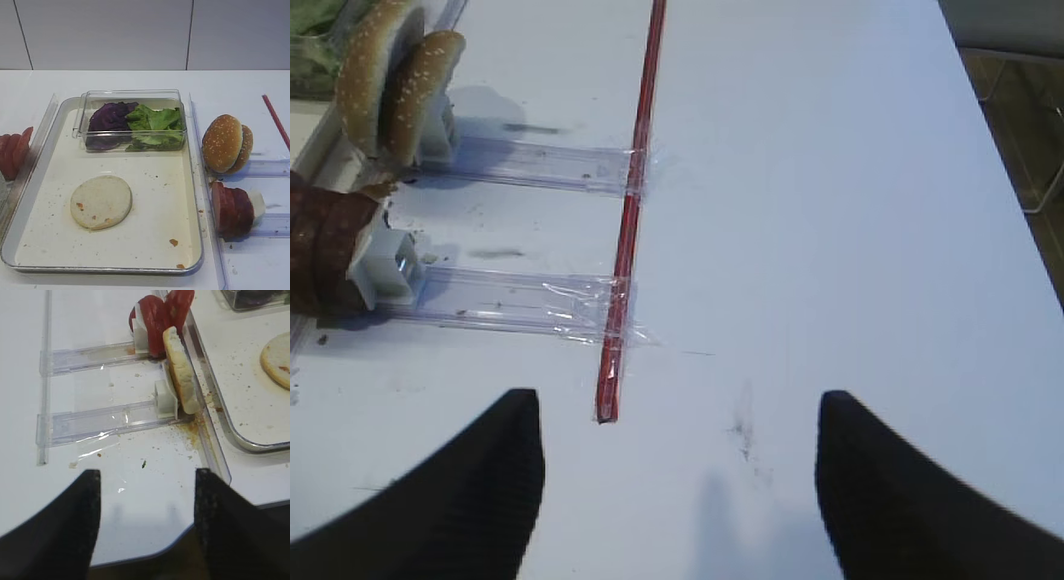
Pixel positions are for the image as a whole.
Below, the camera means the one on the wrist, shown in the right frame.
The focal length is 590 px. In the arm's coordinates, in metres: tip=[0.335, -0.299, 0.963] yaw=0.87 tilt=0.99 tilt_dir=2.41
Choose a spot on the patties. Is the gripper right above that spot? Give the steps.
Patties: pixel (321, 249)
Where the gripper would land: (652, 570)
Error right in the picture ≈ -0.158 m
Error up in the picture ≈ 0.123 m
Picture right, in the arm's axes = (cos(yaw), sin(yaw)) = (cos(0.87), sin(0.87)) = (0.645, 0.764)
Picture up, in the arm's axes = (-sin(yaw), cos(yaw)) = (-0.764, 0.645)
Move = error right × picture right + error up × picture up = -0.158 × (0.645, 0.764) + 0.123 × (-0.764, 0.645) = (-0.196, -0.041) m
Goal = tip + move = (0.335, -0.299) + (-0.196, -0.041) = (0.139, -0.340) m
Distance to move = √((-0.196)² + (-0.041)²) = 0.200 m
Lined up (within 0.02 m)? 0.200 ≥ 0.02, so no
